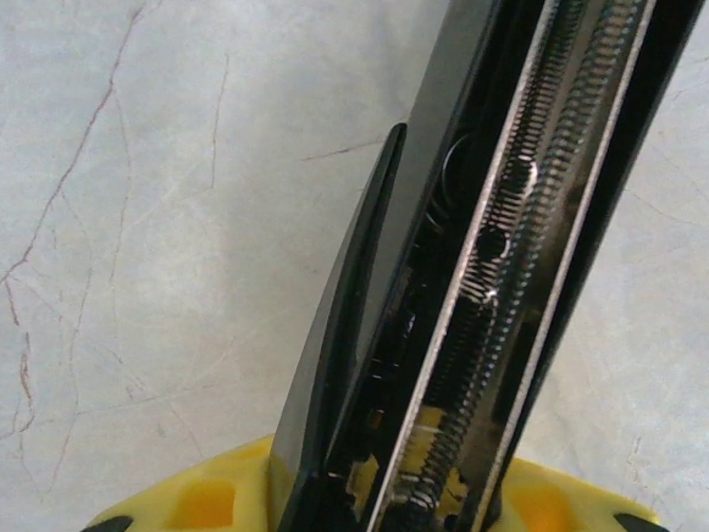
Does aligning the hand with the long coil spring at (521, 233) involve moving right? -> Yes.
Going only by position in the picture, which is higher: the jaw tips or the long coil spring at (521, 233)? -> The long coil spring at (521, 233).
